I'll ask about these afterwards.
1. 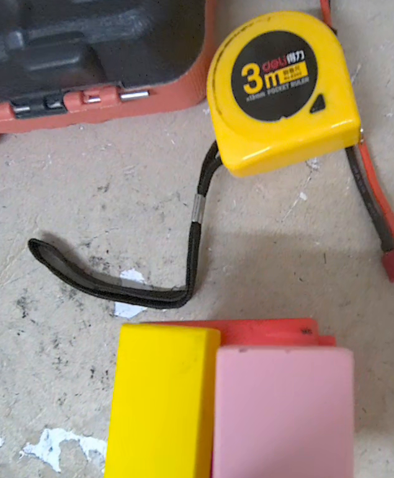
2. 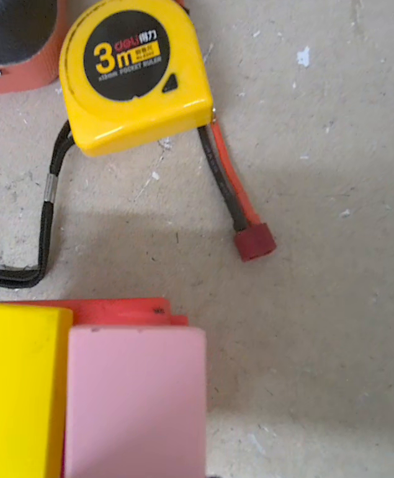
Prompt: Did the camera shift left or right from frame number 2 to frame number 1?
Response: left

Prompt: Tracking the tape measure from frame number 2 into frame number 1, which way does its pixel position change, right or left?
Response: right

